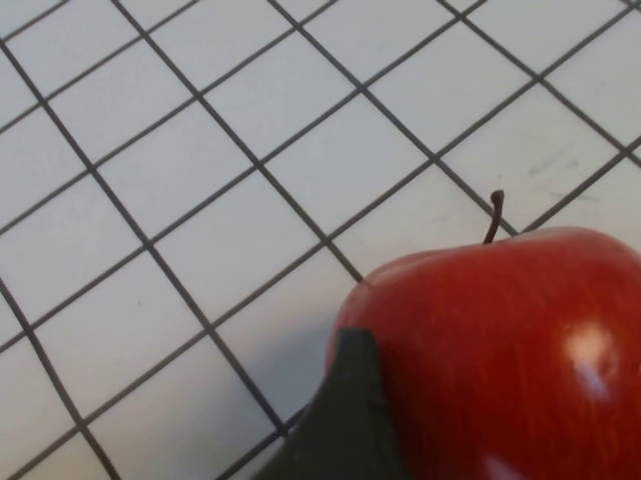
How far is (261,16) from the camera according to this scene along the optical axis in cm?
24.3

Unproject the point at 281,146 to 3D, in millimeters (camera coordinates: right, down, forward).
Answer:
(-13, -37, 219)

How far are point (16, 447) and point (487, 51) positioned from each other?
0.687 ft

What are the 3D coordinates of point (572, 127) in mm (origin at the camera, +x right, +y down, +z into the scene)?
(87, -41, 206)

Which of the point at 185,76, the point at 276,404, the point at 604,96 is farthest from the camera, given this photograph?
the point at 185,76

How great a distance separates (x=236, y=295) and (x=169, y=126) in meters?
0.073

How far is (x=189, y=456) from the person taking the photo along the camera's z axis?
18.3 centimetres

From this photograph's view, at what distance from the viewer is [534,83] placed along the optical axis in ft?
0.705

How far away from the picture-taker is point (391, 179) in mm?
209

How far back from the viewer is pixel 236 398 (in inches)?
7.41

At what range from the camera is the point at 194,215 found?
8.38 inches

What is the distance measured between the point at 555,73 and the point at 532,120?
2.1 centimetres

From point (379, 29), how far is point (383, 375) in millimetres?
169

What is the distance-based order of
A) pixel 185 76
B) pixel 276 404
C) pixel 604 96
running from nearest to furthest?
pixel 276 404 → pixel 604 96 → pixel 185 76

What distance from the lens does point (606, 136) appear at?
204 mm

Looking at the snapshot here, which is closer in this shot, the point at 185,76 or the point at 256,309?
the point at 256,309

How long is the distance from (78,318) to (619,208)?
0.591 ft

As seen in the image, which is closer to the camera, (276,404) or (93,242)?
(276,404)

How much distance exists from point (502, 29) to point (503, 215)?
0.074 m

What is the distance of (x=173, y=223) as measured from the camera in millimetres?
213

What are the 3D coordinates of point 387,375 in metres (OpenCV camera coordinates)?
(0.012, 0.021, 0.099)

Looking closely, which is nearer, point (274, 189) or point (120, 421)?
point (120, 421)

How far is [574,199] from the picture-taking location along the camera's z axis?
0.651 ft
